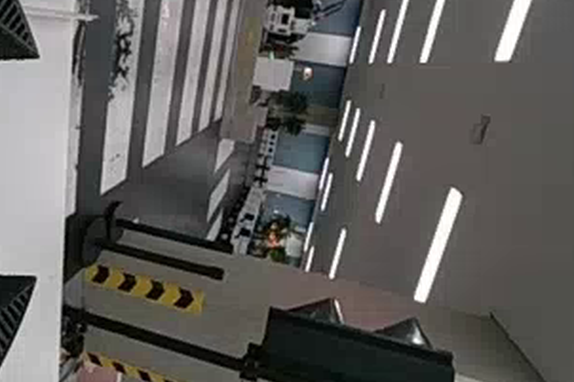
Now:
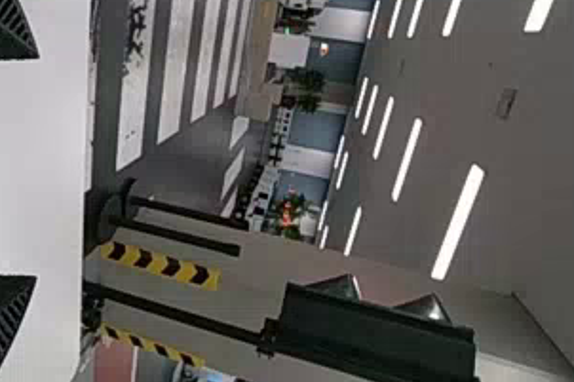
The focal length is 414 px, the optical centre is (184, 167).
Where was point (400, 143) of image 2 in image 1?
[382, 166]
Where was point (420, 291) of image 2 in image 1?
[402, 314]
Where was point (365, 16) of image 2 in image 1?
[347, 41]
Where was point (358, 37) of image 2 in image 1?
[340, 61]
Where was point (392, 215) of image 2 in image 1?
[376, 237]
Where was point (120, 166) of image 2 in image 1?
[105, 189]
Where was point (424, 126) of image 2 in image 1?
[405, 149]
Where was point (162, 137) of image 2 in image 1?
[147, 160]
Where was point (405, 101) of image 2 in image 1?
[386, 124]
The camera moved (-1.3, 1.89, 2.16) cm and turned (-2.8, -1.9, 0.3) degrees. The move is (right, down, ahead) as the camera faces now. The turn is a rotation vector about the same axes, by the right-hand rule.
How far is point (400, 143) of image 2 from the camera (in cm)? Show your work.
In image 1: (382, 166)
Lens distortion: small
Corrected for the turn = (382, 166) rotated by (2.8, 1.9, -0.3) degrees = (399, 144)
Parallax in x = 399 - 400 = -1 px, too small to triangulate
Depth by eye: about 670.3 cm
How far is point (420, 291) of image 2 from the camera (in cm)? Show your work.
In image 1: (402, 314)
Lens distortion: small
Corrected for the turn = (402, 314) rotated by (2.8, 1.9, -0.3) degrees = (417, 293)
Parallax in x = 417 - 420 = -3 px, too small to triangulate
Depth by eye: about 269.1 cm
